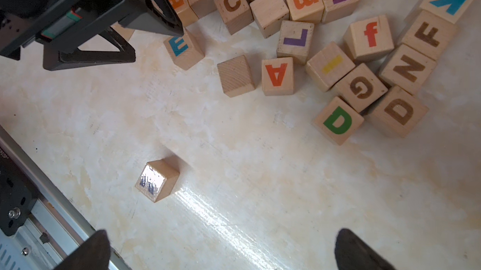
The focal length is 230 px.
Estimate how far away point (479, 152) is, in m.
0.20
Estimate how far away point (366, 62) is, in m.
0.22
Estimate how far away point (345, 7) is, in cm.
21.5
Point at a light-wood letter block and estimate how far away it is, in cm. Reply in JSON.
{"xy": [328, 66], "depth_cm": 20.8}
